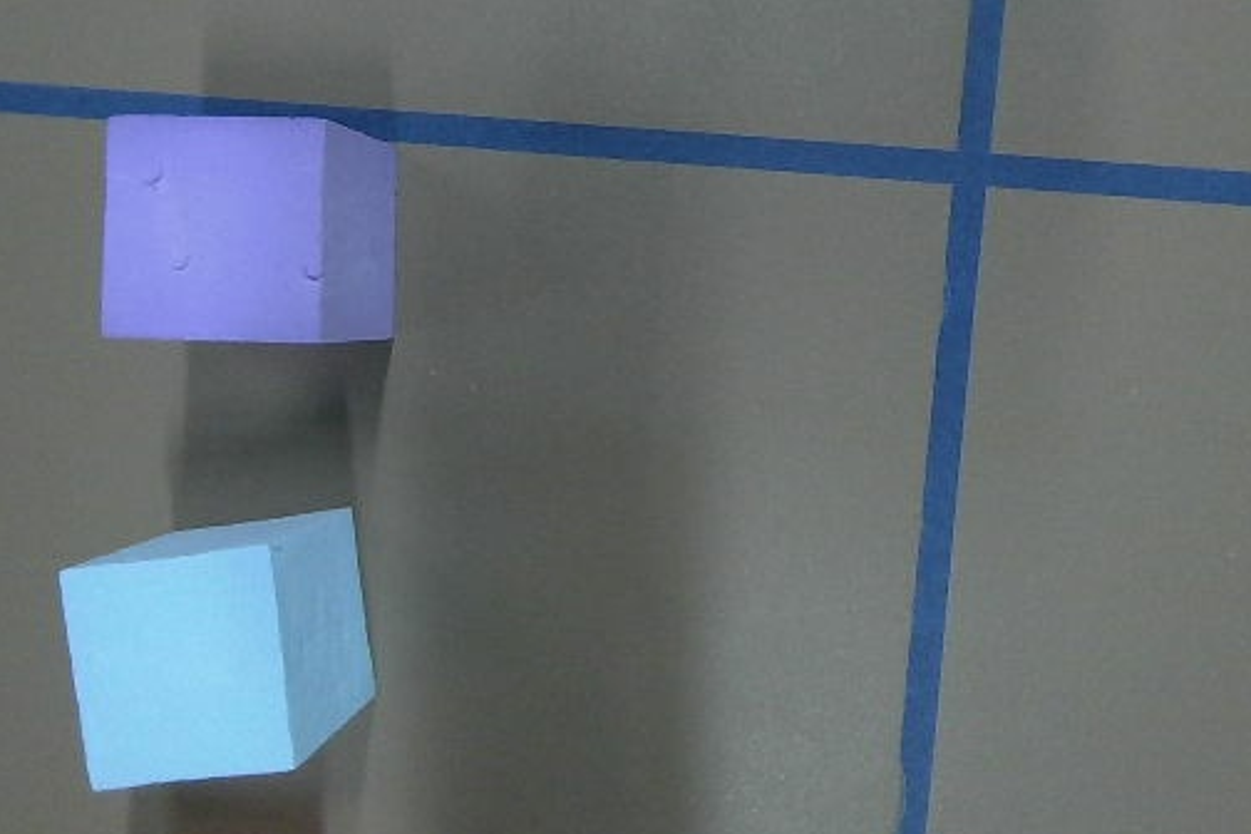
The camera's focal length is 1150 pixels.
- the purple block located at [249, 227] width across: 8 cm
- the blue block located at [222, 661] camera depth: 30 cm
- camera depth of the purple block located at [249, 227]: 31 cm
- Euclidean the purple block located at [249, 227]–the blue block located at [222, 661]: 11 cm
